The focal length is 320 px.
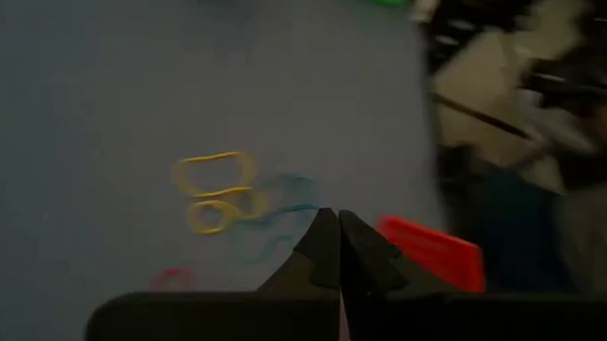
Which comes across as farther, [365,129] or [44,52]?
[365,129]

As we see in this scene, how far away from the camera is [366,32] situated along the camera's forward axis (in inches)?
19.44

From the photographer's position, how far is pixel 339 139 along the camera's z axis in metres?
0.384

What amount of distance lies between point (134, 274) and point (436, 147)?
0.390 meters

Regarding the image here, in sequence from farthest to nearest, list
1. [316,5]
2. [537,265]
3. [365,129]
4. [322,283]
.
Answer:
[537,265], [316,5], [365,129], [322,283]

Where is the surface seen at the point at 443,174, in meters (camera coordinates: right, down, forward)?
(0.182, 0.005, 0.414)

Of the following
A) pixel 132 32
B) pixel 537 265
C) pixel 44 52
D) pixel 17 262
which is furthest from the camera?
pixel 537 265

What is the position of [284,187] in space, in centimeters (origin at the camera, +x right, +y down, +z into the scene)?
(-1.9, 1.7, 32.8)

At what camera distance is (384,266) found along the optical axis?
67 millimetres

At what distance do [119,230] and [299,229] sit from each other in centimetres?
15.3

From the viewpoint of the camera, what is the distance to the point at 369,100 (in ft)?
1.418

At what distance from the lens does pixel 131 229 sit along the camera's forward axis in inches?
10.20

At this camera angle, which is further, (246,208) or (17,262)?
(246,208)

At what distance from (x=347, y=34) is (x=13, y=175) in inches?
16.41

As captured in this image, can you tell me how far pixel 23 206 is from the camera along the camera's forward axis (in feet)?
0.780

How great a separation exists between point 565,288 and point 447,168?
47.4 centimetres

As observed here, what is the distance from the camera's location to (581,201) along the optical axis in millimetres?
668

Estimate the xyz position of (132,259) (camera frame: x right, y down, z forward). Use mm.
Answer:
(-132, 69, 250)

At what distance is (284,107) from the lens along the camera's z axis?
37.0 cm

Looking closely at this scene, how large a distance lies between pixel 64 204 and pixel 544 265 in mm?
818

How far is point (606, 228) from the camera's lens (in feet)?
2.011

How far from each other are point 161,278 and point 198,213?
60 mm
